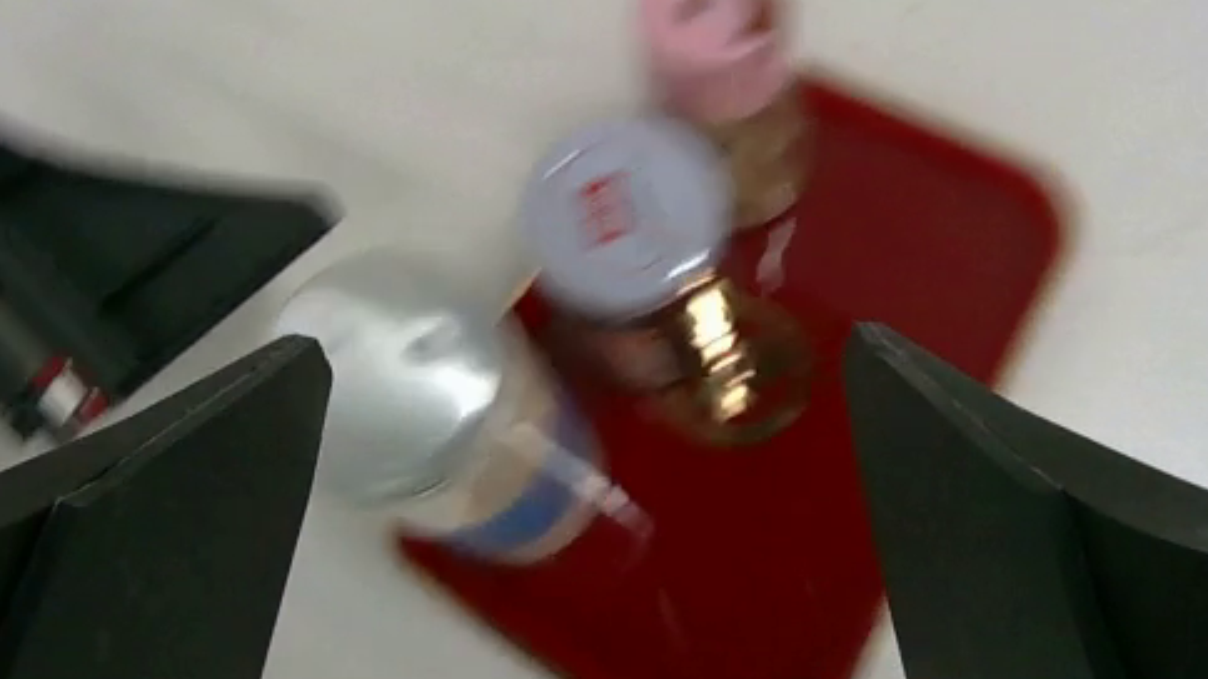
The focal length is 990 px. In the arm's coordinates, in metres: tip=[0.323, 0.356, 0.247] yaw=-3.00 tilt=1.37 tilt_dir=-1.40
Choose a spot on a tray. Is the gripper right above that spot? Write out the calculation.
Tray: pixel (720, 640)
Spot straight below the gripper: (708, 579)
Offset right in the image: about 0.002 m
Offset up in the image: about -0.020 m
Image right, in the arm's axes = (cos(yaw), sin(yaw)) = (cos(-3.00), sin(-3.00)) = (-0.990, -0.141)
Image up, in the arm's axes = (-sin(yaw), cos(yaw)) = (0.141, -0.990)
Move = offset right * image right + offset up * image up = 0.002 * (-0.990, -0.141) + (-0.020) * (0.141, -0.990) = (-0.005, 0.020) m
New position = tip + move = (0.323, 0.356) + (-0.005, 0.020) = (0.318, 0.376) m
Distance to move = sqrt((-0.005)^2 + 0.020^2) = 0.021 m
Lined up (within 0.02 m)? 0.021 >= 0.02, so no
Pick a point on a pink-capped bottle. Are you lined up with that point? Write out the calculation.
Pink-capped bottle: pixel (715, 3)
Spot straight below the gripper: (708, 579)
Offset right in the image: about 0.021 m
Offset up in the image: about 0.152 m
Image right, in the arm's axes = (cos(yaw), sin(yaw)) = (cos(-3.00), sin(-3.00)) = (-0.990, -0.141)
Image up, in the arm's axes = (-sin(yaw), cos(yaw)) = (0.141, -0.990)
Move = offset right * image right + offset up * image up = 0.021 * (-0.990, -0.141) + 0.152 * (0.141, -0.990) = (0.001, -0.153) m
New position = tip + move = (0.323, 0.356) + (0.001, -0.153) = (0.324, 0.203) m
Distance to move = sqrt(0.001^2 + (-0.153)^2) = 0.153 m
Lined up (within 0.02 m)? 0.153 >= 0.02, so no
